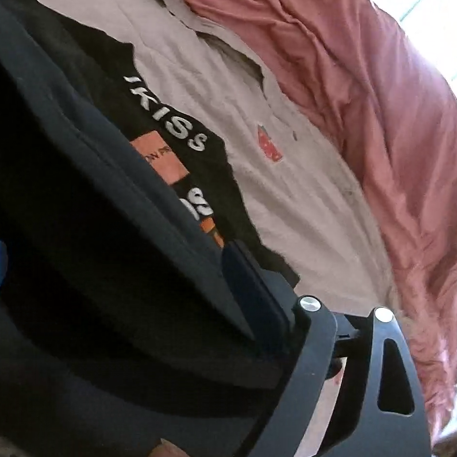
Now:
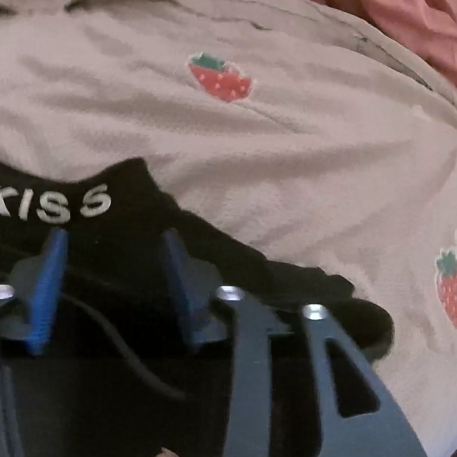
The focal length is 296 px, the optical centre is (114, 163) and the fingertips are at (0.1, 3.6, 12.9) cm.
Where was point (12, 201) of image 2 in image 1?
[152, 104]
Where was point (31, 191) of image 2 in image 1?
[168, 108]
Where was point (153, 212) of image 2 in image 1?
[220, 169]
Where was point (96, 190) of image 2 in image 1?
[202, 136]
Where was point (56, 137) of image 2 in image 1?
[176, 98]
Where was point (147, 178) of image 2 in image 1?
[223, 153]
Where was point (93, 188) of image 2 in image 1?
[202, 133]
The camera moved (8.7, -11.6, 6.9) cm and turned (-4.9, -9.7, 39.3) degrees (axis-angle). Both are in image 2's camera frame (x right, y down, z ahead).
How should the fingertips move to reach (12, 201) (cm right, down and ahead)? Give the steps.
Same point in image 1: (152, 104)
Lens distortion: small
Without the rotation = (152, 104) rotated by (4.9, 9.7, -39.3) degrees = (144, 49)
Disparity in y = 49 - 201 = -152 px
Pixels from centre = 49 - 163 = -114 px
Depth = (focal length * move down - pixels from centre * move ahead) / disparity = (296 * (-11.6) - (-114) * 6.9) / (-152) = (-3433.6 - (-786.6)) / (-152) = -2647 / (-152) = 17.4 cm
Right of the camera ~ -6.3 cm
Down from the camera ~ 2.3 cm
Offset = (right, down, depth) - fingertips = (-6.3, 2.3, 17.4) - (0.1, 3.6, 12.9) = (-6.4, -1.3, 4.5) cm
Would closing now pinch that exact spot? no
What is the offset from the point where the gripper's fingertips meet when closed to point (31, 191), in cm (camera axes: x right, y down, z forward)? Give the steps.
Same point in image 1: (168, 108)
Lens distortion: small
Without the rotation = (168, 108) rotated by (4.9, 9.7, -39.3) degrees = (160, 41)
Disparity in y = 41 - 191 = -150 px
Pixels from centre = 41 - 163 = -122 px
Depth = (focal length * move down - pixels from centre * move ahead) / disparity = (296 * (-11.6) - (-122) * 6.9) / (-150) = (-3433.6 - (-841.8)) / (-150) = -2591.8 / (-150) = 17.3 cm
Right of the camera ~ -5.1 cm
Down from the camera ~ 1.7 cm
Offset = (right, down, depth) - fingertips = (-5.1, 1.7, 17.3) - (0.1, 3.6, 12.9) = (-5.2, -1.9, 4.4) cm
Would closing now pinch that exact spot? no
